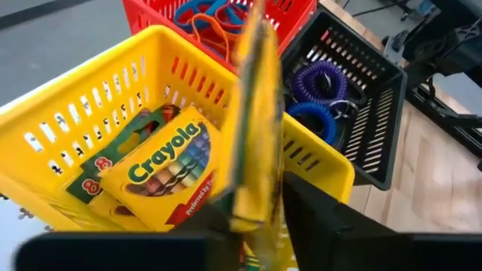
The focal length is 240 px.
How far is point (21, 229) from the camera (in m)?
0.125
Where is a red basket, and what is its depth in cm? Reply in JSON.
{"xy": [288, 12], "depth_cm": 25.0}
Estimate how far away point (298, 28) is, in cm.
20.5
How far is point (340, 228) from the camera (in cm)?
6.0
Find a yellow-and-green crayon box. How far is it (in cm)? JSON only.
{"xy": [160, 180], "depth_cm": 14.2}
